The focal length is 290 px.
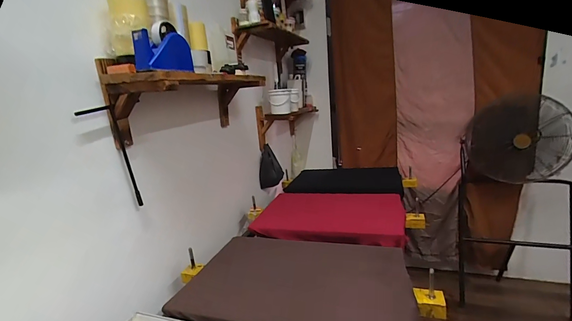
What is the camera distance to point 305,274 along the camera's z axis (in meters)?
0.940

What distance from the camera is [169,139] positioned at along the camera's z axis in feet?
4.388

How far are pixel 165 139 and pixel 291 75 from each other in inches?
39.24

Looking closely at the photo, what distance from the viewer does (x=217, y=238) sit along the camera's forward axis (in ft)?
5.335

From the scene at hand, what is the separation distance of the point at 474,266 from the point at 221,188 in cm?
191.6

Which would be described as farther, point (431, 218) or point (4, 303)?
point (431, 218)

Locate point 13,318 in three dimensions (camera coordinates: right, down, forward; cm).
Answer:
(-61.4, 35.6, 66.4)

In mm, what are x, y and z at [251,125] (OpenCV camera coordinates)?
(-184, -189, 1576)

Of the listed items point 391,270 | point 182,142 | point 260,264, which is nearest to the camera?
point 391,270

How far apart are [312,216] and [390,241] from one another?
1.663 feet

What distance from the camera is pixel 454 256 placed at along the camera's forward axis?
2.041 m

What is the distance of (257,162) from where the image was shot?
1.685m

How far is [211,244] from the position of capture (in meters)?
1.590

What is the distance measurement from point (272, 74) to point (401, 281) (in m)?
1.215

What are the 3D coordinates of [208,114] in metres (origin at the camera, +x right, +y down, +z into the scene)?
(-0.364, -0.217, 1.390)

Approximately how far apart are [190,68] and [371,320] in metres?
0.846

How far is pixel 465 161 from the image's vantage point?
6.152 ft

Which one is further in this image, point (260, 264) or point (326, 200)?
point (326, 200)

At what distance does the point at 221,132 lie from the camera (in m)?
1.431

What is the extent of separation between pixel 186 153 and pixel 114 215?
604mm

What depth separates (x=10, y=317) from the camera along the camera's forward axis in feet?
2.166

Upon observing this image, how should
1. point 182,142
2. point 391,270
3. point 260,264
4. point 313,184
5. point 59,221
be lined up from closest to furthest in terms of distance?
point 59,221, point 391,270, point 260,264, point 182,142, point 313,184

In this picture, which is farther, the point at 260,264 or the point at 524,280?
the point at 524,280
